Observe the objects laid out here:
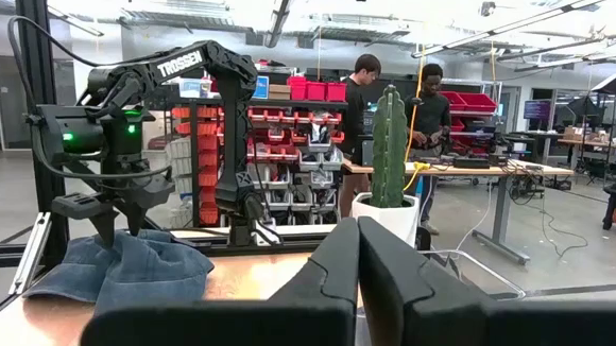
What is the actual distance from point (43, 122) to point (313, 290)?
517mm

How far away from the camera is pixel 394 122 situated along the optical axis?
67.0 cm

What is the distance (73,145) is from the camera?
1.520 feet

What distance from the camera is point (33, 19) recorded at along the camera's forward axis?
2.048 feet

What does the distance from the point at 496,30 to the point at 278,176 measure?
4.51 m

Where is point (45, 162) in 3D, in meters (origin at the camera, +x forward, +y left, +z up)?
(0.443, 0.332, 0.013)

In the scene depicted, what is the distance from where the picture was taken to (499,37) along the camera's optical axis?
5188 mm

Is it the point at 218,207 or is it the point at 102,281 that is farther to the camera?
the point at 218,207

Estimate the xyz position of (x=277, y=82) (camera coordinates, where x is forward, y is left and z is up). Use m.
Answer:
(2.423, 0.210, 0.638)

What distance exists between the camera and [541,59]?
535.7 cm

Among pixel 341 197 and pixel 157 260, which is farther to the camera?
pixel 341 197

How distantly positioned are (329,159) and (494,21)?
432.7cm

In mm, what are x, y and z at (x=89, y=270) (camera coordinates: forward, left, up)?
(578, 361, -161)

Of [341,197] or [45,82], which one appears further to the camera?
[341,197]

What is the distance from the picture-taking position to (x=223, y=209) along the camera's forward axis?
746 millimetres

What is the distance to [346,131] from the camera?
2490 millimetres

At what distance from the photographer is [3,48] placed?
494.6 centimetres

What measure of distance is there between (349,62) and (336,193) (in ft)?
12.02

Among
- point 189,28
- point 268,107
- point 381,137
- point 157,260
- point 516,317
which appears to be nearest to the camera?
point 516,317

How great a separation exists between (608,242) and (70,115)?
4.32m

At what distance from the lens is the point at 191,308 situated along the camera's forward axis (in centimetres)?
3.7

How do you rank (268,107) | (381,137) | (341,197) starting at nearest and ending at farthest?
(381,137) → (268,107) → (341,197)

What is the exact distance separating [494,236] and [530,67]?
3681mm
